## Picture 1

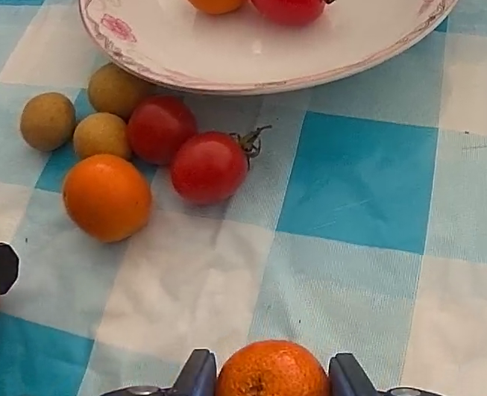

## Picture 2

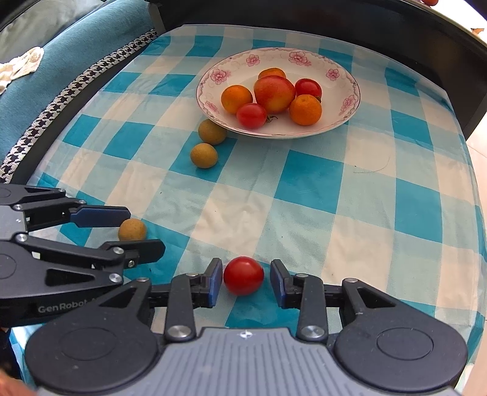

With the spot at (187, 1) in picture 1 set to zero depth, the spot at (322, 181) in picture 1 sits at -0.054m.
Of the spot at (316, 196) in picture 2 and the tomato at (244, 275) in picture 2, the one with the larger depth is the spot at (316, 196) in picture 2.
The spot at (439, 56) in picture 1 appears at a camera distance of 0.234m.
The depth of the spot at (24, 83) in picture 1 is 0.271m.
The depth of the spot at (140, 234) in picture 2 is 0.170m.
